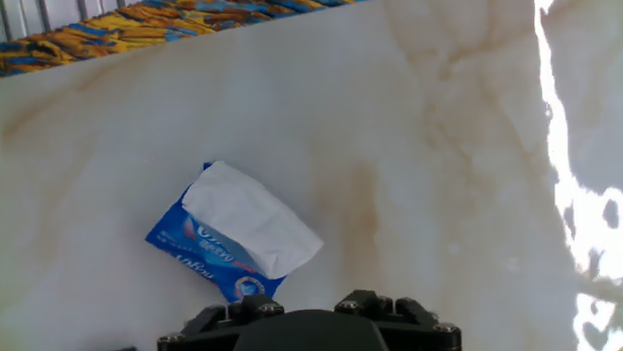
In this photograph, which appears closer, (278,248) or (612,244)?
(278,248)

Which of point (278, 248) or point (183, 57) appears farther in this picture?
point (183, 57)

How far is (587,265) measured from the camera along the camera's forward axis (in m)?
0.510

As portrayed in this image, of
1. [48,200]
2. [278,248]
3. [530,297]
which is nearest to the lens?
[278,248]

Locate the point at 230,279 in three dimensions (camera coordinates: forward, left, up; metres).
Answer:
(0.440, 0.079, -0.101)

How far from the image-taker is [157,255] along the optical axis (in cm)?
48.1

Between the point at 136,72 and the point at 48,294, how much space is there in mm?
249

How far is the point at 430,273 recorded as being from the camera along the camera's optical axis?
0.500 meters

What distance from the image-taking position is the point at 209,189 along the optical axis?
0.432m

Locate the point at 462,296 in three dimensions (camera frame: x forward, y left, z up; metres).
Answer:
(0.502, -0.167, -0.133)

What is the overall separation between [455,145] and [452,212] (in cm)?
7.3

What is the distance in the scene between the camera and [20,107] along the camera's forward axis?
468 mm

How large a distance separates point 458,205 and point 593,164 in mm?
159

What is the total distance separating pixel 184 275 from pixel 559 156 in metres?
0.430

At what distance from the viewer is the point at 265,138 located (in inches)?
19.12

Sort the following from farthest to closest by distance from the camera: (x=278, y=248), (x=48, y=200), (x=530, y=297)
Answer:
(x=530, y=297) → (x=48, y=200) → (x=278, y=248)

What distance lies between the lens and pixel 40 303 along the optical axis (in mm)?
476

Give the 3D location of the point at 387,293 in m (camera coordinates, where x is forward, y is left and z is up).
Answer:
(0.497, -0.083, -0.129)

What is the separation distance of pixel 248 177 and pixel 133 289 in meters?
0.171

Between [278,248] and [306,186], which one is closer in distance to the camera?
[278,248]

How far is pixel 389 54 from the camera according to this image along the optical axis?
494 millimetres

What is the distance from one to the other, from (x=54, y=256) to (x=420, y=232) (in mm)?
388

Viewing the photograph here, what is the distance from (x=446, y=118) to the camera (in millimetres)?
498
